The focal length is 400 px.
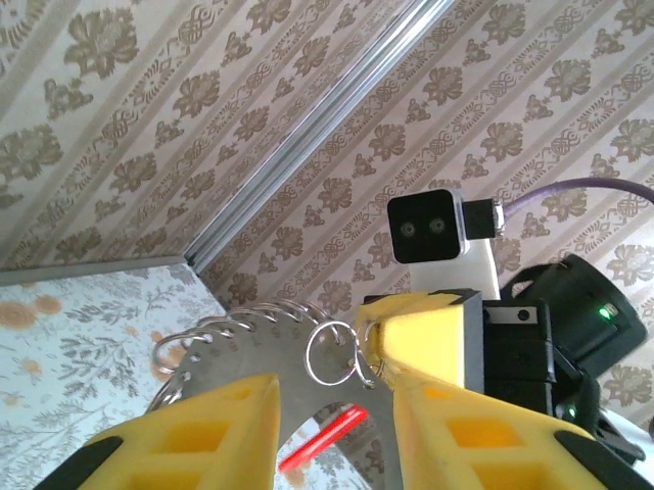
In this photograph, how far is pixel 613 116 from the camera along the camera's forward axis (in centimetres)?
62.3

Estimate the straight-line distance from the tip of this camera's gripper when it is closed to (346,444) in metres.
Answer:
0.755

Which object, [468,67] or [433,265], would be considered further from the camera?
[468,67]

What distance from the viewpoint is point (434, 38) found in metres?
0.693

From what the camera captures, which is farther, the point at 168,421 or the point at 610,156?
the point at 610,156

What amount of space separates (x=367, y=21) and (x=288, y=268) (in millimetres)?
453

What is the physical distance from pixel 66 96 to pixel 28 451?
0.323 m

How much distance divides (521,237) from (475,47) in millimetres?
334

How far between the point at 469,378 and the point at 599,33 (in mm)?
709

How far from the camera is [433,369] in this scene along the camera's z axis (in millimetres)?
152

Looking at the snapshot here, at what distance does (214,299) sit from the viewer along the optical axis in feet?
2.435

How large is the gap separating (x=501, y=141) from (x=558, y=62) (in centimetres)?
14.9

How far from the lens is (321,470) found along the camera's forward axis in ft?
2.026

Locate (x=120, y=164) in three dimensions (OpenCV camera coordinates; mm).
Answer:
(-259, -99, 486)

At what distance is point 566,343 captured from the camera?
0.838 feet

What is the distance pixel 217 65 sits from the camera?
47.2 cm

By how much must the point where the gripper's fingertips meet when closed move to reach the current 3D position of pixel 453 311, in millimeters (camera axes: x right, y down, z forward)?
(48, -7, 67)

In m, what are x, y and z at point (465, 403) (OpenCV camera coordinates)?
(0.025, 0.029, 0.073)

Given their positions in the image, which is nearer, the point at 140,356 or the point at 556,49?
the point at 140,356

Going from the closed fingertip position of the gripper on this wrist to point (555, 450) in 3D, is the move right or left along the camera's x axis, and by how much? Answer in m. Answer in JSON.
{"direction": "right", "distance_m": 0.032}

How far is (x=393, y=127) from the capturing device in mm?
719

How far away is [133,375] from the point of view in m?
0.489

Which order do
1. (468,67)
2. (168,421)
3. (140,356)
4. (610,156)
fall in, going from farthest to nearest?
(468,67) → (610,156) → (140,356) → (168,421)

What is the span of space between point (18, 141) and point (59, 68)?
0.272ft

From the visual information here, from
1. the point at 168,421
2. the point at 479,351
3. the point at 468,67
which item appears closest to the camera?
the point at 168,421

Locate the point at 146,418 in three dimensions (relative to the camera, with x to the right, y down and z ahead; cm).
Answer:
(-3.3, 3.1, 7.0)

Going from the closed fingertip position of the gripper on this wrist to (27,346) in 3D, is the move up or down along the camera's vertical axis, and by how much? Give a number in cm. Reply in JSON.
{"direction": "down", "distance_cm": 7.2}
